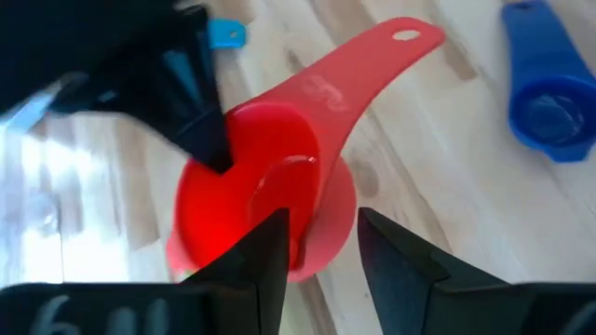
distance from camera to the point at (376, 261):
88 millimetres.
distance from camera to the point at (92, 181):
333 millimetres.
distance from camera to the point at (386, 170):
236 millimetres.
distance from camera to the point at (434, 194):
221 millimetres.
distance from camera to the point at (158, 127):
121 millimetres.
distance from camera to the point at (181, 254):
130 millimetres.
